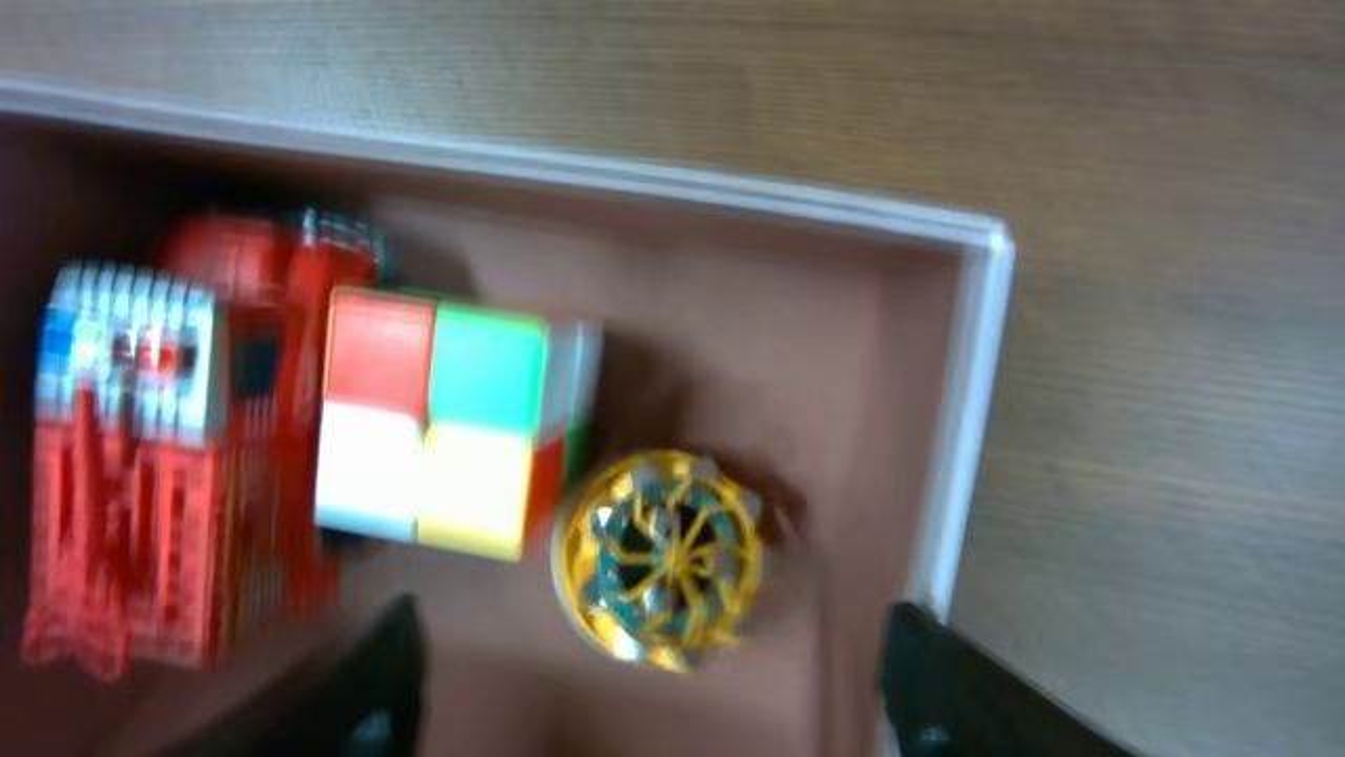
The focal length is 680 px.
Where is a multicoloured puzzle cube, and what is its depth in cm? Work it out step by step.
Position in the image: (459, 381)
Endpoints: (432, 543), (470, 304)
Size in pixels = sqrt((470 - 432)**2 + (543 - 304)**2) = 242 px
True size ~ 5.1 cm
Distance from the camera = focal length * true size / size in pixels = 680 * 5.1 / 242 = 14.3 cm
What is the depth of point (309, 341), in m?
0.155
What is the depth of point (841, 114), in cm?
17.5
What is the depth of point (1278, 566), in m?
0.170
